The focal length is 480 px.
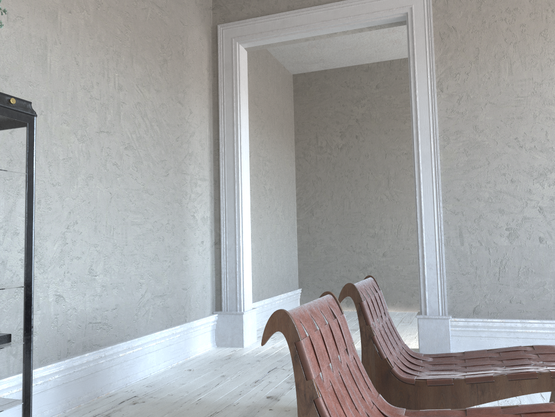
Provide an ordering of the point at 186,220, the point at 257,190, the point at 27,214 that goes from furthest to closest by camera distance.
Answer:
the point at 257,190
the point at 186,220
the point at 27,214

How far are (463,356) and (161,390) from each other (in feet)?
6.07

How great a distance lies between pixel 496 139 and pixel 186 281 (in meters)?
2.70

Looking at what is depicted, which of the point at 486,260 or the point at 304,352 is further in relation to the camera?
the point at 486,260

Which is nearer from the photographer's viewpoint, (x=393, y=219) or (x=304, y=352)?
(x=304, y=352)

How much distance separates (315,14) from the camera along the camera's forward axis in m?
4.23

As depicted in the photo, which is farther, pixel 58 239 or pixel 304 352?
pixel 58 239

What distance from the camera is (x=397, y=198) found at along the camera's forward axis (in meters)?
6.25

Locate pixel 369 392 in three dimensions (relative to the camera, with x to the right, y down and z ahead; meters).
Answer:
(0.24, 0.62, 1.62)

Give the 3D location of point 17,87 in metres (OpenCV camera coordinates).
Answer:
(-1.46, -0.63, 2.50)

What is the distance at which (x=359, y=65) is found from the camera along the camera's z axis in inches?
257

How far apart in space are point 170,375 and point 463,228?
2433mm

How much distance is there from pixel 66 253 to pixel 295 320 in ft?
6.40

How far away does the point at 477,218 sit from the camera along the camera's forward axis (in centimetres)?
372

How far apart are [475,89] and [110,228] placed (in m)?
2.90

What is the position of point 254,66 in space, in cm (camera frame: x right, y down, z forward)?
(-50, -163, 553)

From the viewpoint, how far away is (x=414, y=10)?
12.9 ft

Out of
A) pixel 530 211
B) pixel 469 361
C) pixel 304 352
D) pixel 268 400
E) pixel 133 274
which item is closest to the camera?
pixel 304 352

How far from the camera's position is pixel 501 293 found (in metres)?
3.63

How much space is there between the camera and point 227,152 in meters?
4.42

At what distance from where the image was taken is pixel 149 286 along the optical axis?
3467 millimetres

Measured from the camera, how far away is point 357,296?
2.09 m

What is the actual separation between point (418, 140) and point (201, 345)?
2486mm
